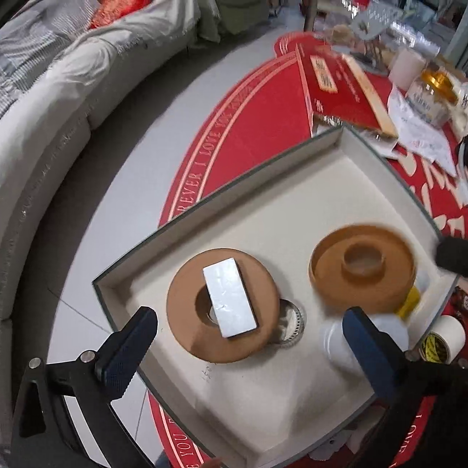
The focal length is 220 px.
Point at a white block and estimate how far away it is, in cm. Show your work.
Position in the image: (230, 297)
Edges: (217, 262), (240, 334)
Size in the image = √((240 − 217)² + (334 − 262)²) = 76 px
Actual size ≈ 4.9 cm
Distance = focal length × actual size ÷ size in the image = 220 × 4.9 ÷ 76 = 14.2 cm
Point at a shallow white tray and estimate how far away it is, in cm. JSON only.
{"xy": [291, 202], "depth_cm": 20.1}
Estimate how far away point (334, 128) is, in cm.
19.6
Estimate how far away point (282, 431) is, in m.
0.14
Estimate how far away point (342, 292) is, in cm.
14.0
